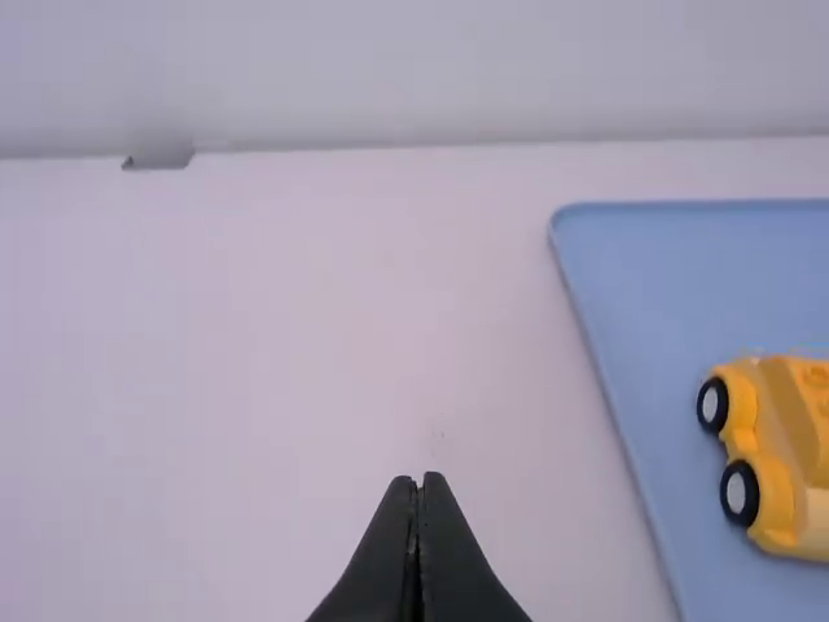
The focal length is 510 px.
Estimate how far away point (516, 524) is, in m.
0.234
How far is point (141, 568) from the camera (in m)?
0.222
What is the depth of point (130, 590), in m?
0.215
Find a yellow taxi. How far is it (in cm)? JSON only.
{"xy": [777, 447], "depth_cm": 21.3}
